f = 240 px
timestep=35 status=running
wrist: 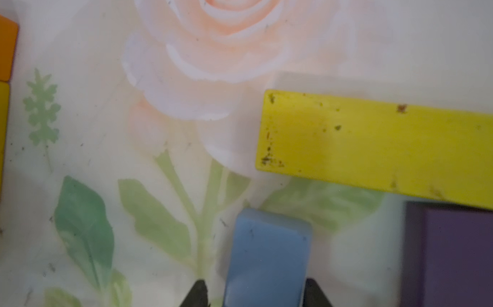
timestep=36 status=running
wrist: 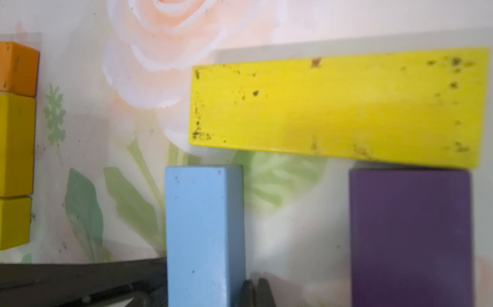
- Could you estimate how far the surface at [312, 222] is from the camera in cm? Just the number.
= 9.0
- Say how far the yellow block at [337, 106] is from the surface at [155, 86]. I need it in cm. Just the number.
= 8.8
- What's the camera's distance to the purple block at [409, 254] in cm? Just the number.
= 6.5
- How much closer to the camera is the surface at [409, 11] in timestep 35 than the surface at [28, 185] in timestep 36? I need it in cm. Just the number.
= 7.3
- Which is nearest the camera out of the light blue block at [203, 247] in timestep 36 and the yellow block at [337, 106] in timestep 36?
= yellow block
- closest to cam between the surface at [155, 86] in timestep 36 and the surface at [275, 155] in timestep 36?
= surface at [275, 155] in timestep 36
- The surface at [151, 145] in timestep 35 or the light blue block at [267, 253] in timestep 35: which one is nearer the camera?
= light blue block at [267, 253] in timestep 35
